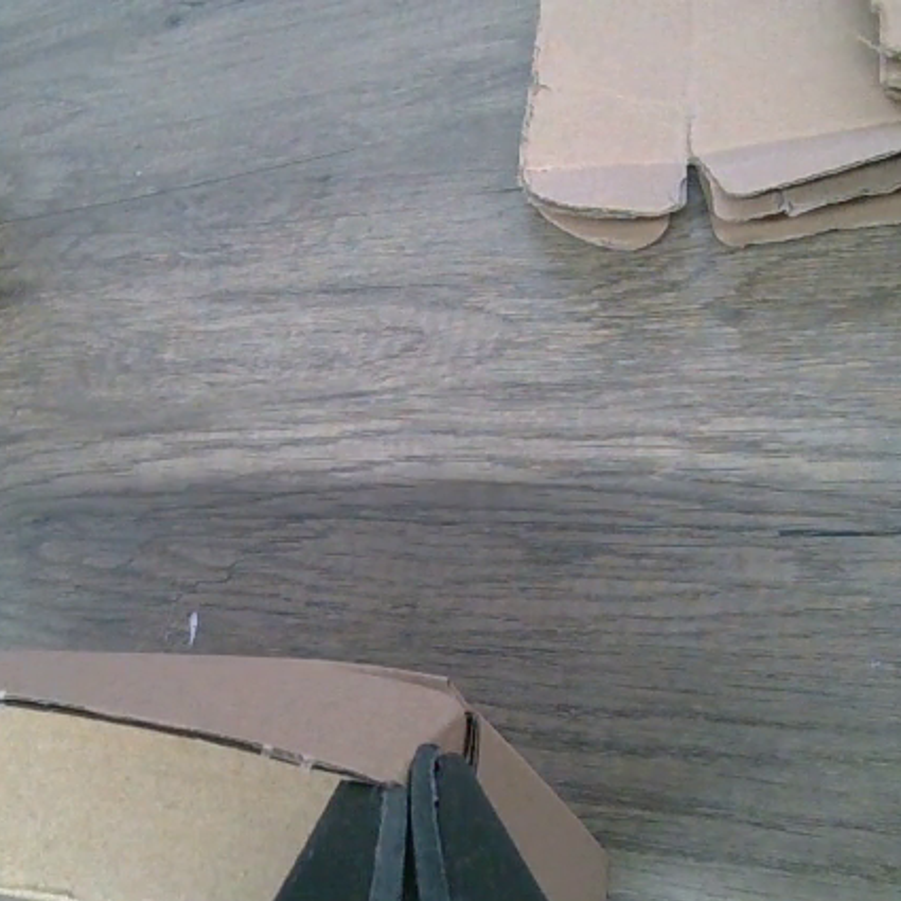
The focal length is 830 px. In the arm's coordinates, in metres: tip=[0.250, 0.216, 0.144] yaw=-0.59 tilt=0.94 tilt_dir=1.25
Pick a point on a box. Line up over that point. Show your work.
Box: pixel (130, 785)
Spot straight below the gripper: (406, 807)
Error right in the picture ≈ -0.043 m
Error up in the picture ≈ 0.005 m
Picture right, in the arm's axes = (cos(yaw), sin(yaw)) = (cos(-0.59), sin(-0.59)) = (0.831, -0.556)
Picture up, in the arm's axes = (-sin(yaw), cos(yaw)) = (0.556, 0.831)
Move = error right * picture right + error up * picture up = -0.043 * (0.831, -0.556) + 0.005 * (0.556, 0.831) = (-0.033, 0.028) m
Goal = tip + move = (0.250, 0.216) + (-0.033, 0.028) = (0.217, 0.244) m
Length of the move = sqrt((-0.033)^2 + 0.028^2) = 0.043 m
Lined up before the move (within 0.02 m)? 0.043 >= 0.02, so no
